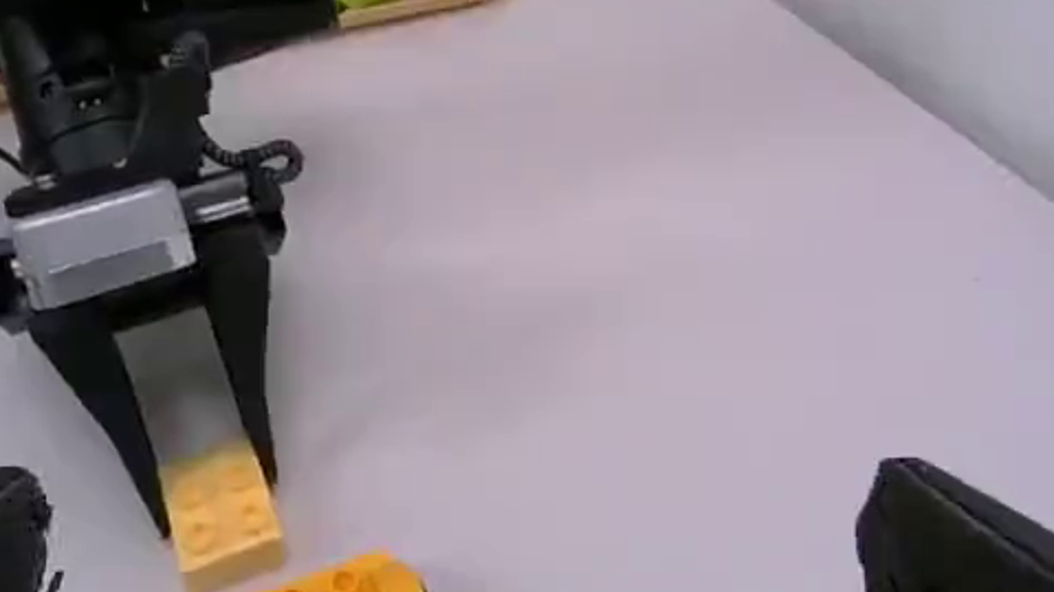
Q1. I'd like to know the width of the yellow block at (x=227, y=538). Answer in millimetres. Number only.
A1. 33

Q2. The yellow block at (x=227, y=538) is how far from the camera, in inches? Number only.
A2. 10.7

